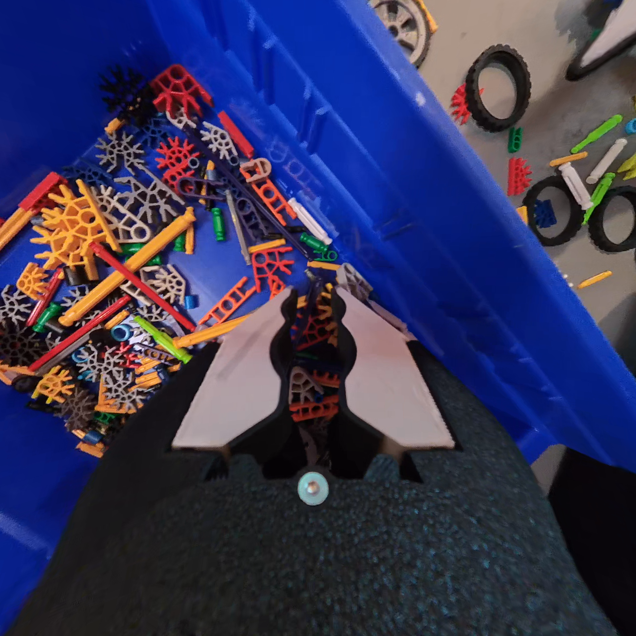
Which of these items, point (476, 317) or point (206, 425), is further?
point (476, 317)

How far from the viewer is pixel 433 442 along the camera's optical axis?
0.063 m

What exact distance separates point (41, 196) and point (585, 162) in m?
0.323

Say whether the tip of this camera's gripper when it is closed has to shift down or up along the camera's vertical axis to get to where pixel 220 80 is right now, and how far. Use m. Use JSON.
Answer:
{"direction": "up", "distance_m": 0.089}

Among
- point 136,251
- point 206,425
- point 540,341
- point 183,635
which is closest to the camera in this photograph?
point 183,635

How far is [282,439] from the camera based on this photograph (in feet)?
0.241

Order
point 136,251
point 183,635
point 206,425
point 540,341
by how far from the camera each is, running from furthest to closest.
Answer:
1. point 136,251
2. point 540,341
3. point 206,425
4. point 183,635

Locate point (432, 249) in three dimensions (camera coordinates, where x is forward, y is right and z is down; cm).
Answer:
(9.8, 4.2, -2.5)

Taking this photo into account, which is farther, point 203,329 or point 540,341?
point 203,329

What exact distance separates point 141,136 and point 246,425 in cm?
16.2

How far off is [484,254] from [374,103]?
53 mm

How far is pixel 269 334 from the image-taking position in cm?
9.8

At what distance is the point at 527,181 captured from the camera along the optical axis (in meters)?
0.176

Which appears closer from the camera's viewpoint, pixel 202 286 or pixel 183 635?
pixel 183 635

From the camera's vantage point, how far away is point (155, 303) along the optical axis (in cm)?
15.0

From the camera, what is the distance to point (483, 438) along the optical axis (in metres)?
0.064

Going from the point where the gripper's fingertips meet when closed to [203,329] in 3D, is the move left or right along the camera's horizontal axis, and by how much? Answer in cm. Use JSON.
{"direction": "left", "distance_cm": 6.4}

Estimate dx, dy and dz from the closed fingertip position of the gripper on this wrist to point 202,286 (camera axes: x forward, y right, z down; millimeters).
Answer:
(3, -67, -3)

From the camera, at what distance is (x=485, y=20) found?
162 millimetres

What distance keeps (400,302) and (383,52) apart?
0.365 feet

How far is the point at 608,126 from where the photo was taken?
0.576ft

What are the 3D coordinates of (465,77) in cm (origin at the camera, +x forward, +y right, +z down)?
(16.4, 9.1, -14.8)

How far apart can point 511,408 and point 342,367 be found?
0.097 meters

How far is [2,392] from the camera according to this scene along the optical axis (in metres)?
0.139

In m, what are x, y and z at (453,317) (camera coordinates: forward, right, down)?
(0.123, 0.062, 0.000)

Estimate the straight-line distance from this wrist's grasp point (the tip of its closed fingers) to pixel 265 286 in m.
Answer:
0.033

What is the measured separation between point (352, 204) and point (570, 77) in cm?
8.2
